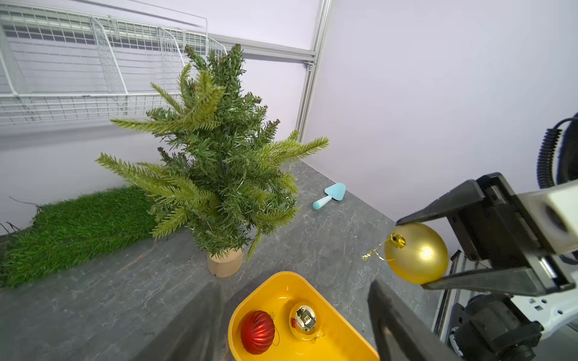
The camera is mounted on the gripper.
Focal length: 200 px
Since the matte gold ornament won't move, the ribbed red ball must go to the right in the image to meet it.
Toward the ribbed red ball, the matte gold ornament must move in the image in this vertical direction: down.
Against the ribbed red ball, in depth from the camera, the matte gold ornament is closer.
